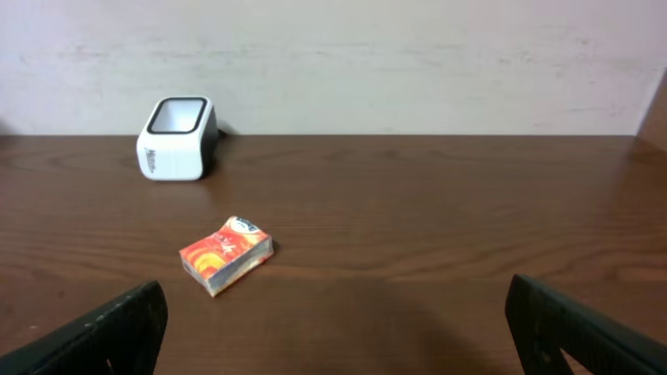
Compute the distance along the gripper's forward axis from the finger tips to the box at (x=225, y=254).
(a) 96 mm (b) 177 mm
(b) 177 mm
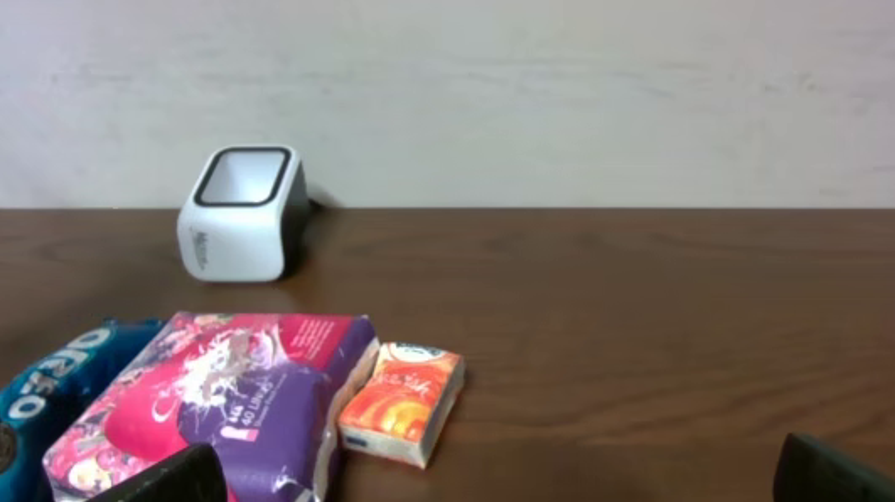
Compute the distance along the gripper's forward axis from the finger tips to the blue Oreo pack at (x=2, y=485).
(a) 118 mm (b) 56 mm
(a) 118 mm
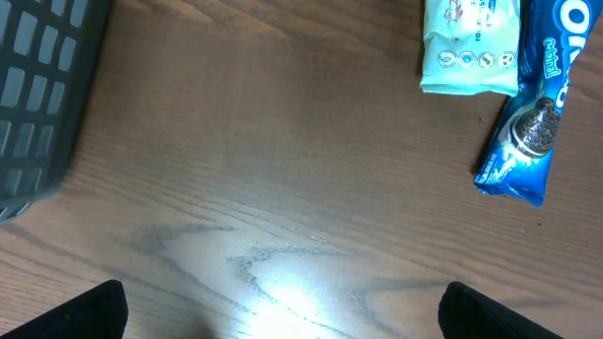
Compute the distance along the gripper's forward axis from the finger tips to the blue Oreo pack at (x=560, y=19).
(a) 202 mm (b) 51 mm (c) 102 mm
(a) 202 mm
